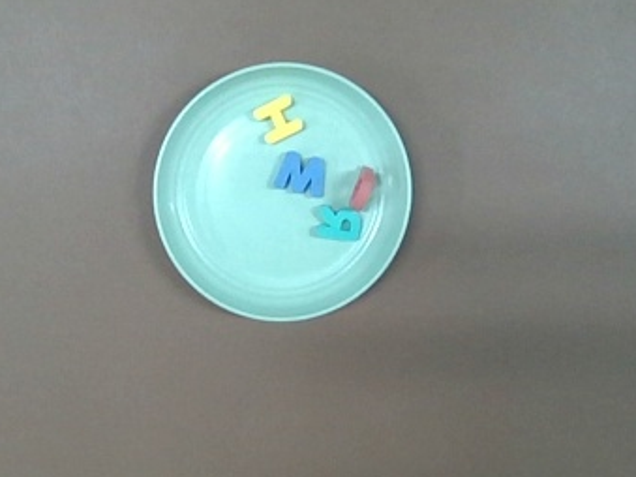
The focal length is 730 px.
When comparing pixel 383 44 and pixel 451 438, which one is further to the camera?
pixel 451 438

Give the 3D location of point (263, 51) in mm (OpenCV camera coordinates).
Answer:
(-44, -147, 577)

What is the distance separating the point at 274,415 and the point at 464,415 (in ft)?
0.526

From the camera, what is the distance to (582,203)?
2.022 ft

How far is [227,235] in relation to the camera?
586 millimetres

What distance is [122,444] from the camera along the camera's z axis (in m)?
0.600

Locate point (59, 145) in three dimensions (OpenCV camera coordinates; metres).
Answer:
(-0.208, -0.075, 0.568)

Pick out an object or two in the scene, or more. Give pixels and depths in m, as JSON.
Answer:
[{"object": "mint green plate", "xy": [216, 230], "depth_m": 0.585}, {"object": "red letter", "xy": [364, 186], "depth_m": 0.586}]

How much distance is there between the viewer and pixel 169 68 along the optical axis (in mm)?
571

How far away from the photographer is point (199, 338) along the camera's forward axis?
0.597 meters

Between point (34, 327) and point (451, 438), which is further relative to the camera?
point (451, 438)

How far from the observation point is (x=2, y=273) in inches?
22.59

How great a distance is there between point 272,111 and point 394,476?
32.3 centimetres

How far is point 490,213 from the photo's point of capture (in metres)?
0.610

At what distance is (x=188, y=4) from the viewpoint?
56.7cm

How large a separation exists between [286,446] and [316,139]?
25.7 centimetres

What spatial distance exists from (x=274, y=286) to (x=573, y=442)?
0.290 m
